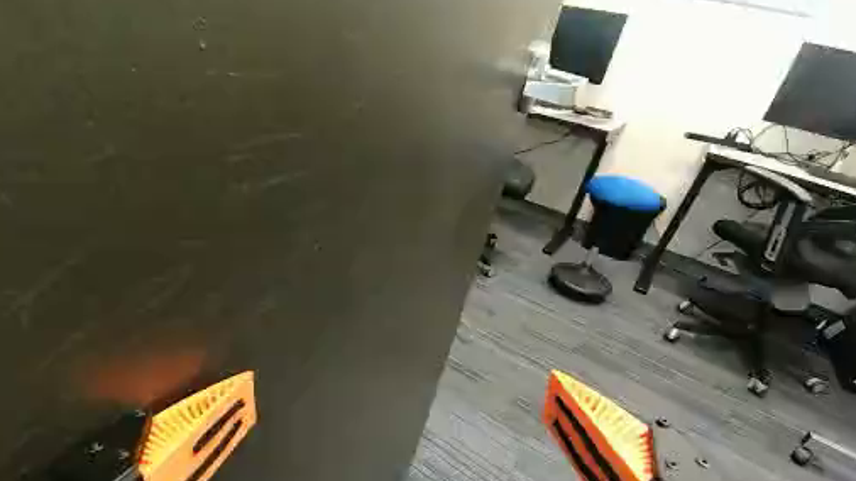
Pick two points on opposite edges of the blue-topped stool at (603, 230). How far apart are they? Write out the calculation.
Actual size ≈ 61.8 cm
Opposite edges: (563, 294), (636, 180)
Apparent size = √((636 − 563)² + (294 − 180)²) = 135 px
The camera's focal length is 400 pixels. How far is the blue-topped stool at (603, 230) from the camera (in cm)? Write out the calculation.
Depth = focal length × actual size ÷ apparent size = 400 × 61.8 ÷ 135 = 183.1 cm
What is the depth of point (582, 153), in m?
2.71
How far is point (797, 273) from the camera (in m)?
1.55
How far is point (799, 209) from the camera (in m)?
1.45
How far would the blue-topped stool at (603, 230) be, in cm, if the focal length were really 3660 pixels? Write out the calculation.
Depth = focal length × actual size ÷ apparent size = 3660 × 61.8 ÷ 135 = 1675.5 cm
